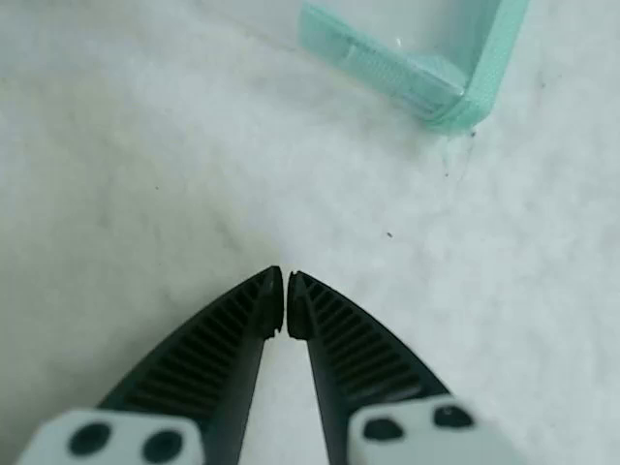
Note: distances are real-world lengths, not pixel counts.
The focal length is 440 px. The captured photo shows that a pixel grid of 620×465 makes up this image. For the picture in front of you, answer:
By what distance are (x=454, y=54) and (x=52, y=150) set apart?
0.160 metres

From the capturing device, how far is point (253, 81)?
17.3 centimetres

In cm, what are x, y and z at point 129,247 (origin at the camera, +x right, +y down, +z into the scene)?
(-6.9, 0.5, 15.9)

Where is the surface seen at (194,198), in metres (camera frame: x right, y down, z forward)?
(-0.047, -0.013, 0.164)

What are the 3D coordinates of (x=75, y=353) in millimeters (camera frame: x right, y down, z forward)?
(-85, 42, 152)

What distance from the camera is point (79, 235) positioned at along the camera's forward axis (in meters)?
0.157

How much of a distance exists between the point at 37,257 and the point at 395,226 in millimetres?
134

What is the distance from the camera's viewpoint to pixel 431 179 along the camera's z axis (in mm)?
185

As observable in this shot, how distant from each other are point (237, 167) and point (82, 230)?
6.0cm

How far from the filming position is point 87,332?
0.154 meters

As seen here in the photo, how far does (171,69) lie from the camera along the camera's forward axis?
0.551ft

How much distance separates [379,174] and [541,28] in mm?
106

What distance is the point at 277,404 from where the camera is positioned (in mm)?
163

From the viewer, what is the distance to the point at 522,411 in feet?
0.606

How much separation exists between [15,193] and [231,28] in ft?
0.329

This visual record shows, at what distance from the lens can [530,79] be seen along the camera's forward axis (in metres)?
0.199

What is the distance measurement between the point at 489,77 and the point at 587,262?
9.5 cm

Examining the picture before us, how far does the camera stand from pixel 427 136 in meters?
0.186
